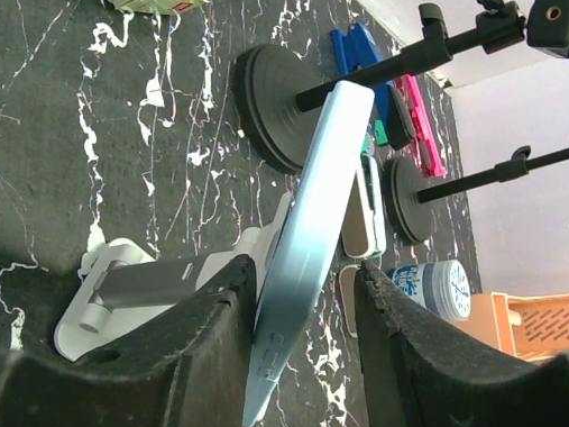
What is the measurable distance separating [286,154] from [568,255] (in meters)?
0.612

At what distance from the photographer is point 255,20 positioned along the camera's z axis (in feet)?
1.376

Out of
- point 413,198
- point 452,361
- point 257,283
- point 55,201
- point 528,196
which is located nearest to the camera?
point 452,361

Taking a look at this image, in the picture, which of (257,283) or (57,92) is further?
(57,92)

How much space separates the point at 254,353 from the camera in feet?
0.433

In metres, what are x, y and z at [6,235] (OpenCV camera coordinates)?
(-0.124, 0.010, 0.222)

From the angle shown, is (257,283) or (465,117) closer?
(257,283)

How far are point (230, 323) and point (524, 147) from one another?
526 millimetres

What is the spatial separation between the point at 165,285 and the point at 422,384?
159mm

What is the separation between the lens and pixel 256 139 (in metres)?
0.376

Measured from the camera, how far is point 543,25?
26.6 cm

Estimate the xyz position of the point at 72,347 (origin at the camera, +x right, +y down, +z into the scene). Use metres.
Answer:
(-0.097, 0.062, 0.228)

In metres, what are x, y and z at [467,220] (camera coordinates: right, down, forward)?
(0.319, 0.013, 0.828)

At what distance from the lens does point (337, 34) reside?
534 millimetres

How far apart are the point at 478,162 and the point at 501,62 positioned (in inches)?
7.23

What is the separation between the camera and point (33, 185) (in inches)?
9.30

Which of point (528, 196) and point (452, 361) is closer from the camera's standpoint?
point (452, 361)

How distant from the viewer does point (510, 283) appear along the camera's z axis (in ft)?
2.675

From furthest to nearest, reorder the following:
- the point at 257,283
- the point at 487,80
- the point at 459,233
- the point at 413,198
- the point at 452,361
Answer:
the point at 487,80 > the point at 459,233 > the point at 413,198 > the point at 257,283 > the point at 452,361

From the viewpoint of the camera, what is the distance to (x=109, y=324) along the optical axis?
236mm

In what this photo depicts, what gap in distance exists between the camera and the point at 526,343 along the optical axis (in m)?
0.760

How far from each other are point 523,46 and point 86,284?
82.2 cm

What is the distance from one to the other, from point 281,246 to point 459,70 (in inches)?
34.51
